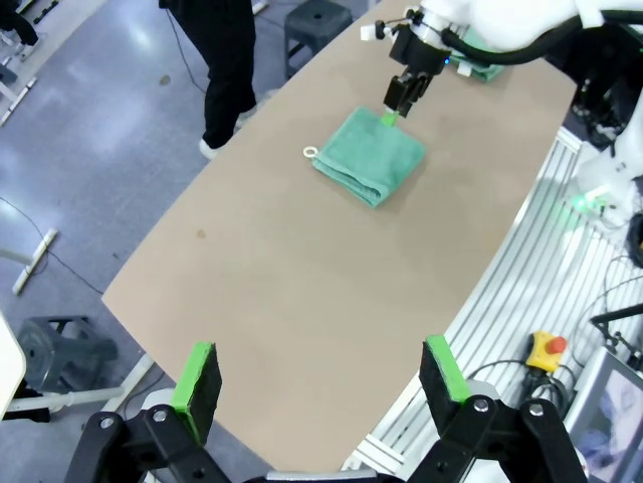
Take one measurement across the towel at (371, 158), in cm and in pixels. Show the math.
Real size ≈ 17.7 cm
Edges: (335, 133), (403, 180)
Size in the image = √((403 − 335)² + (180 − 133)²) = 83 px
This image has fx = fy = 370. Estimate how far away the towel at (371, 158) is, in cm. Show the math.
Distance = focal length × real size / size in the image = 370 × 17.7 / 83 = 78.9 cm
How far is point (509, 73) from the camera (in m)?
0.788
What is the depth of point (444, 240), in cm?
68.4
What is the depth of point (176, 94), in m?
1.916
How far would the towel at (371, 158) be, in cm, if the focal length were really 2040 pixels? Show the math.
Distance = focal length × real size / size in the image = 2040 × 17.7 / 83 = 435.0 cm
